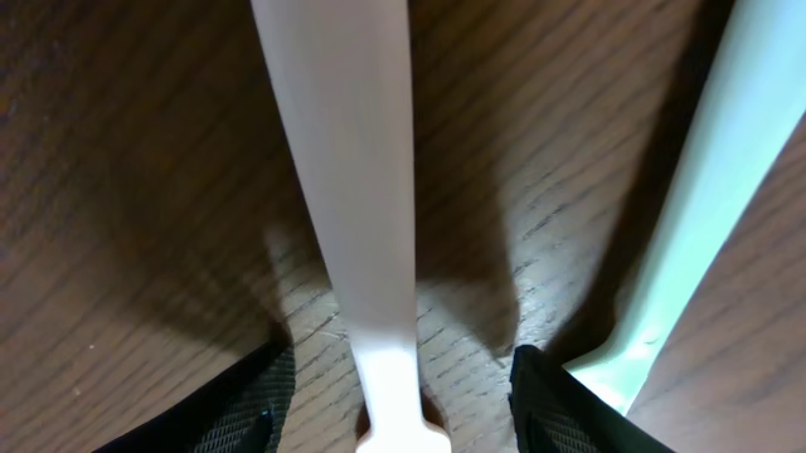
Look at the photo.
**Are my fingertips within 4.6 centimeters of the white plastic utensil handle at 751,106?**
No

